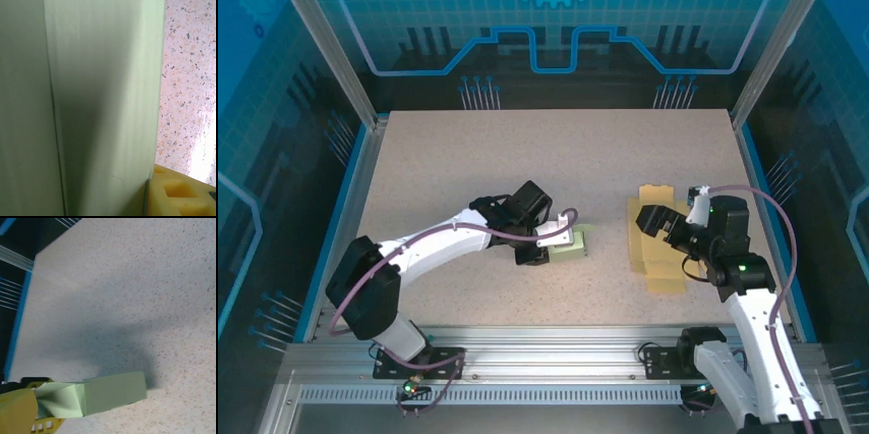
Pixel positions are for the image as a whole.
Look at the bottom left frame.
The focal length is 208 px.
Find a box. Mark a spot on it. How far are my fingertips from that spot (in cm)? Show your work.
Where the fingertips would meet: at (138, 398), depth: about 9.3 cm
Box: at (111, 392), depth: about 25.5 cm
Forward = object depth - fingertip depth = 25.5 - 9.3 = 16.2 cm
Right of the fingertips: about -3.1 cm
Down from the fingertips: about 5.3 cm
Straight-line distance = sqrt(forward^2 + right^2 + down^2) = sqrt(16.2^2 + (-3.1)^2 + 5.3^2) = 17.3 cm
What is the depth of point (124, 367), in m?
0.38
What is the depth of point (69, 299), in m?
0.58
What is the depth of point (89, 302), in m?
0.51
